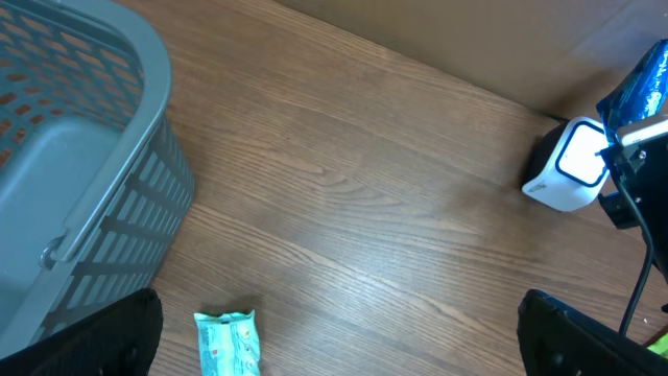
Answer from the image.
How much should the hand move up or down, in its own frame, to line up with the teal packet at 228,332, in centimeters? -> Down by 26.6 cm.
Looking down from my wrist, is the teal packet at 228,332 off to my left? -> Yes.
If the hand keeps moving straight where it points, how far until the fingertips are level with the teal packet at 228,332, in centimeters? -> 22.2 cm.
